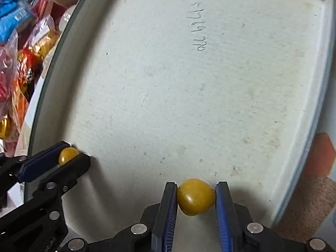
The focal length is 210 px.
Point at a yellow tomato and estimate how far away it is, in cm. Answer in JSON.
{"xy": [195, 196], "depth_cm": 11.3}
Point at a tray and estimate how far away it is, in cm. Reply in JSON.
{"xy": [329, 57], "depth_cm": 9.6}
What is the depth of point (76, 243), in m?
0.06
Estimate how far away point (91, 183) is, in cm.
16.8
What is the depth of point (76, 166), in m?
0.15
